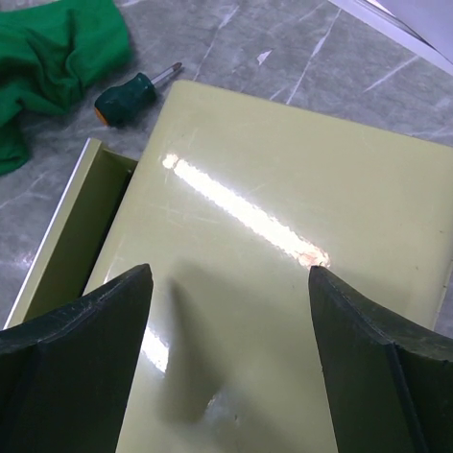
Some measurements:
<question>Please estimate how far the screwdriver located at [122, 103] lies ahead of the gripper tips along its pointing axis. Give it in cm. Round it. Spell it out.</question>
<answer>twenty-four centimetres</answer>
<question>Forward gap along the approach axis between gripper tips and the green cloth located at [9, 62], in cm? Round it. Spell it out.</question>
<answer>twenty-three centimetres</answer>
<question>Give the lateral move that would center the gripper on the green cloth located at [9, 62]. Give it in cm. Round it. Spell it out.</question>
<answer>left: twenty centimetres</answer>
<question>Tell me the sideways offset of the screwdriver located at [122, 103] relative to the end effector. Give it in cm. Round it. Spell it out.</question>
<answer>left: eleven centimetres</answer>
